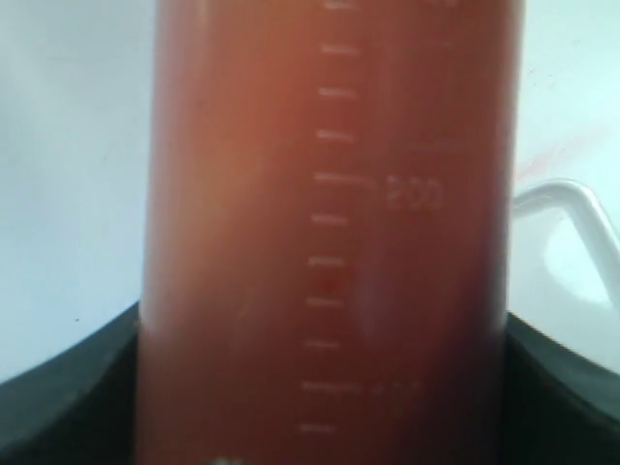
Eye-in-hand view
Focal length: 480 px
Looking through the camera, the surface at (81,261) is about 54.5 centimetres away.
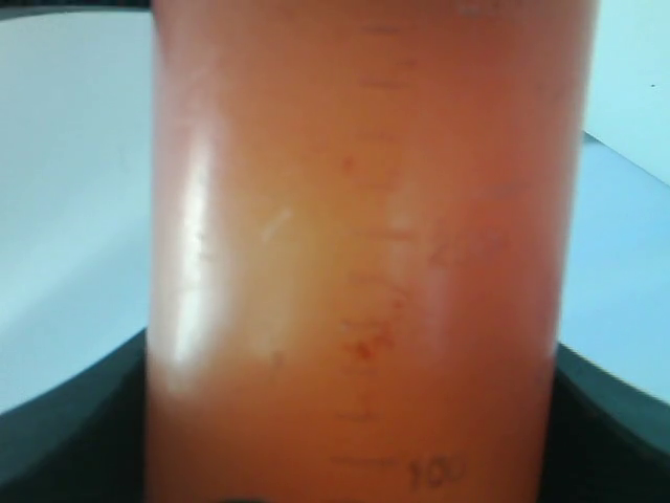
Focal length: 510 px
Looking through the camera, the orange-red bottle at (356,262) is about 6.9 centimetres away.
